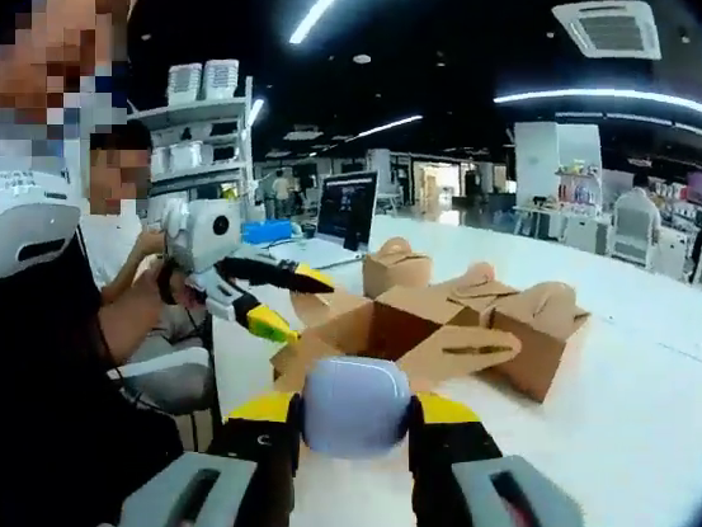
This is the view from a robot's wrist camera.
More than 0.1 m between the camera and point (x=177, y=267)?
1. No
2. Yes
Answer: 2. Yes
Which is the far one, point (x=297, y=70) or point (x=505, y=445)?
1. point (x=505, y=445)
2. point (x=297, y=70)
Answer: 2. point (x=297, y=70)
How far from the camera would you say point (x=550, y=375) is?
1. 0.11 m
2. 0.06 m
3. 0.19 m
Answer: 3. 0.19 m
How long would a straight line from point (x=177, y=267) to point (x=550, y=375) be?
1. 0.41 m
2. 0.60 m
3. 0.29 m
Answer: 1. 0.41 m
Report the depth value at point (x=246, y=197).
1. 1.40 m
2. 1.99 m
Answer: 2. 1.99 m
Give me the depth of point (x=363, y=227).
1. 0.78 m
2. 0.37 m
Answer: 1. 0.78 m
How far are point (x=505, y=445) and point (x=300, y=45) from each other?
1. 3.27 m
2. 1.56 m
3. 6.86 m
4. 14.39 m
Answer: 1. 3.27 m
Find the depth of point (x=300, y=45).
1. 2.12 m
2. 3.14 m
Answer: 1. 2.12 m
